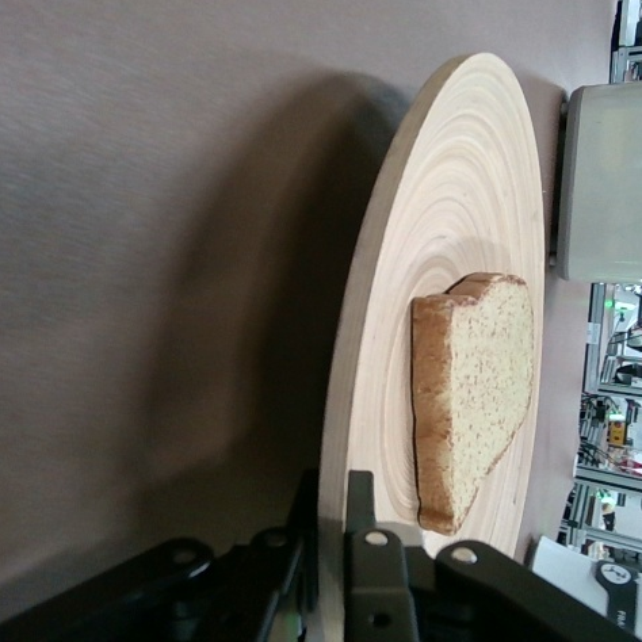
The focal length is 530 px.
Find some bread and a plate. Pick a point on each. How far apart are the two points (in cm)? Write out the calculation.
Bread: at (474, 385), depth: about 26.0 cm
Plate: at (454, 195), depth: about 24.3 cm
Gap in the image plane: about 9.1 cm
Depth gap = 26.0 - 24.3 = 1.7 cm
Distance = sqrt(gap in the image plane^2 + depth gap^2) = sqrt(9.1^2 + 1.7^2) = 9.3 cm
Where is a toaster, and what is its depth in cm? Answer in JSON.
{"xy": [637, 182], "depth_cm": 61.9}
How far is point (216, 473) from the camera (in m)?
0.159
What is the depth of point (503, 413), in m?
0.303
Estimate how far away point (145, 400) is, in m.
0.134
